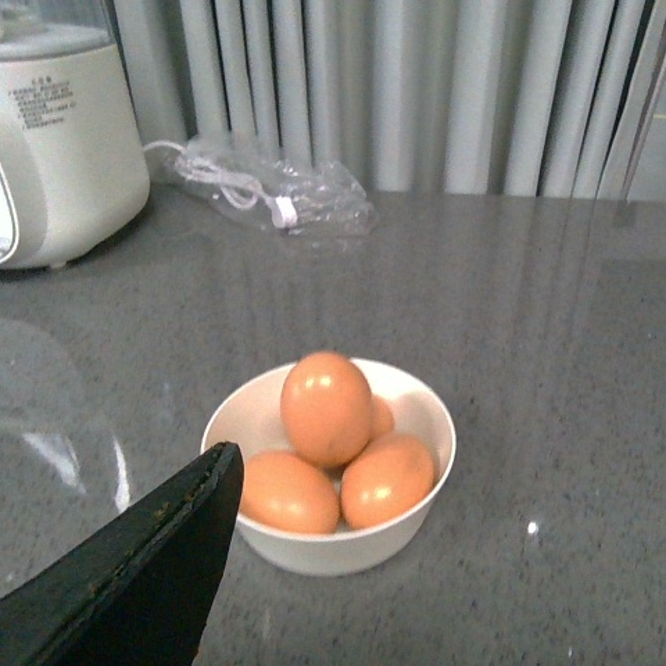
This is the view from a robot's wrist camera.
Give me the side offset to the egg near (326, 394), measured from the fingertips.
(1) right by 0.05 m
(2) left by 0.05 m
2

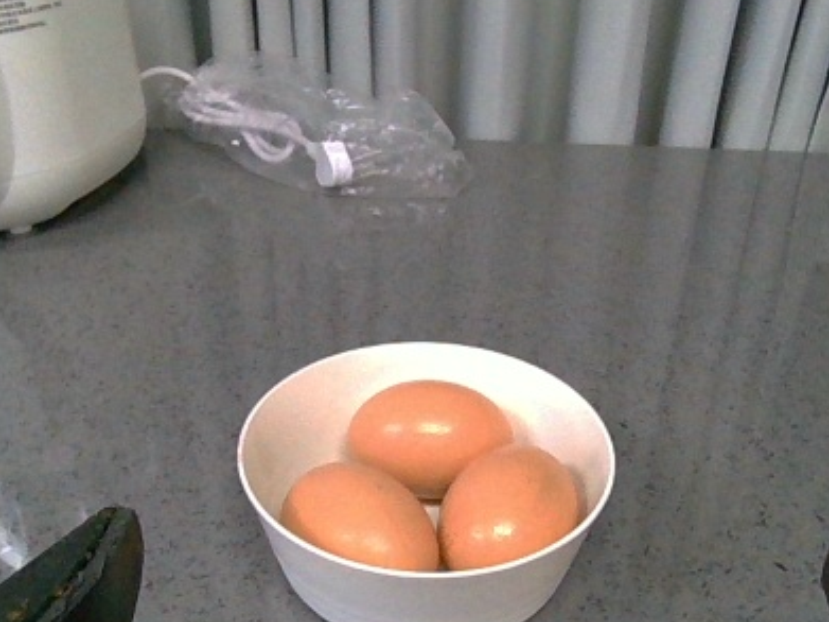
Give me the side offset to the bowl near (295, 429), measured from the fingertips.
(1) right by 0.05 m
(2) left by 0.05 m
2

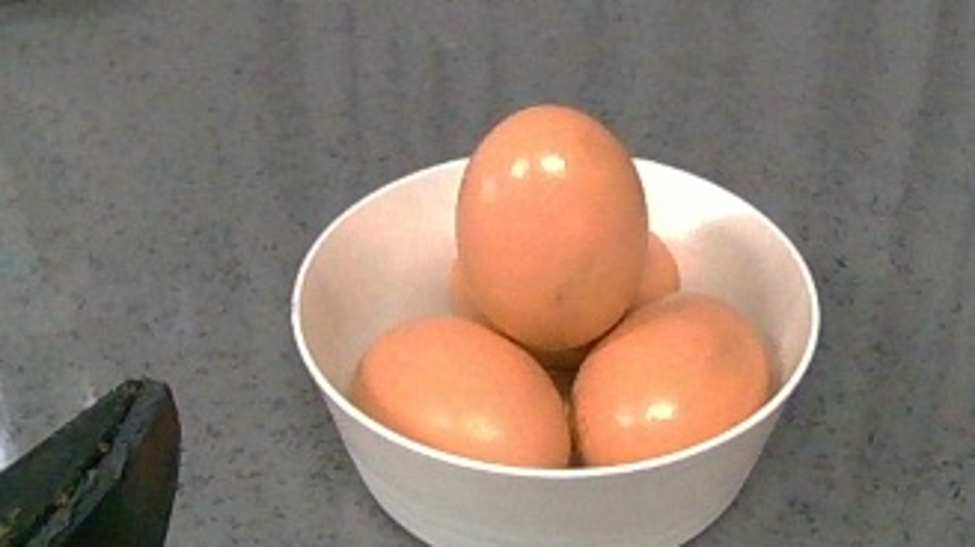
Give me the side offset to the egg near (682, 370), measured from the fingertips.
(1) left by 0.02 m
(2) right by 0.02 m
2

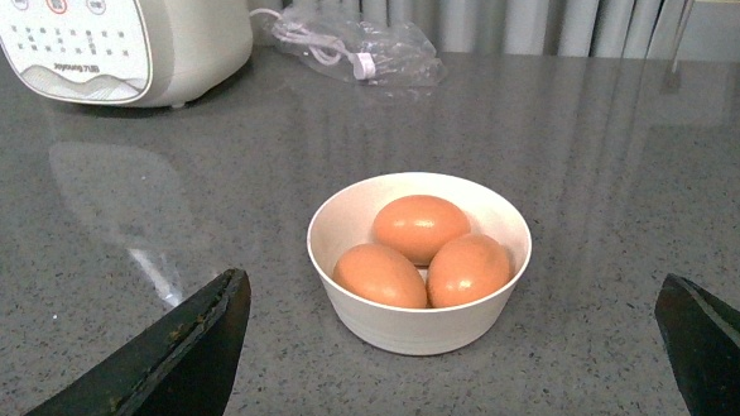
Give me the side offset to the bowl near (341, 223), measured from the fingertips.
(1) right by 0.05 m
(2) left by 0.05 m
2

